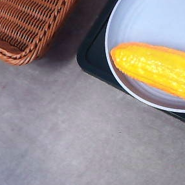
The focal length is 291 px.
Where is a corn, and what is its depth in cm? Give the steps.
Location: (171, 72)
Opposite edges: (164, 91), (178, 50)
Size in pixels = sqrt((178 - 164)**2 + (91 - 50)**2) = 43 px
Real size ~ 4.6 cm
Depth = focal length * real size / size in pixels = 291 * 4.6 / 43 = 31.1 cm
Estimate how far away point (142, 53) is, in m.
0.331
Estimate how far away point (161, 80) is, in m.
0.321
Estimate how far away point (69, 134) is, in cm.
38.1
